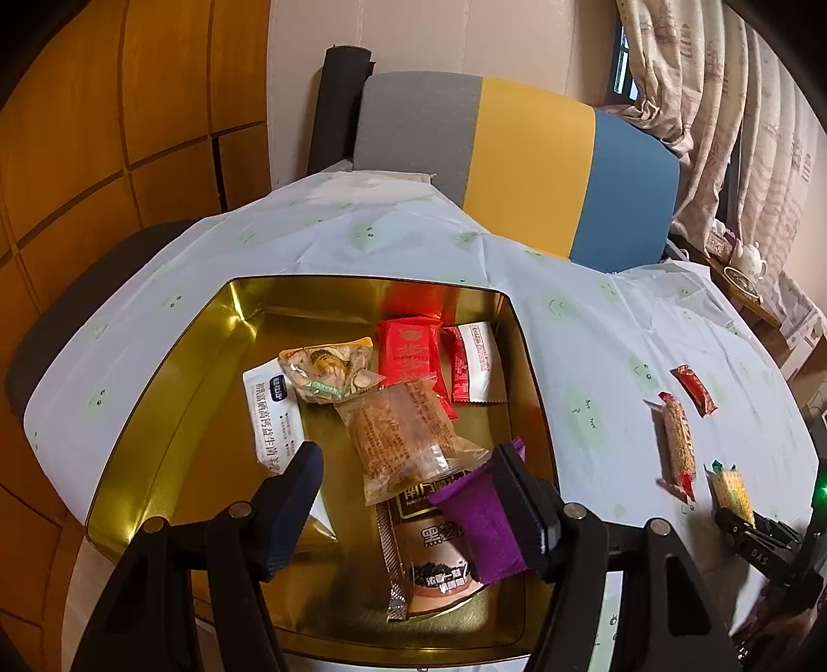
The red-and-white packet at (478, 381) is roughly 4.2 cm across.
A string stretched from the red-and-white packet at (478, 381) to the red packet at (409, 341) would measure 6.5 cm.
The red packet at (409, 341) sits 25.9 cm from the camera.
